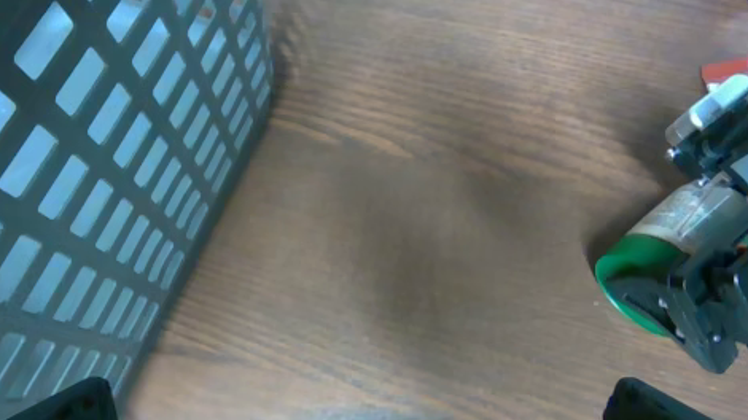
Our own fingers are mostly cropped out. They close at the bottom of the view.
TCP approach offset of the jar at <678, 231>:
17.6 centimeters.
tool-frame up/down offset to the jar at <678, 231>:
5.3 centimeters down.
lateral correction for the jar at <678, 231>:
17.4 centimeters right.
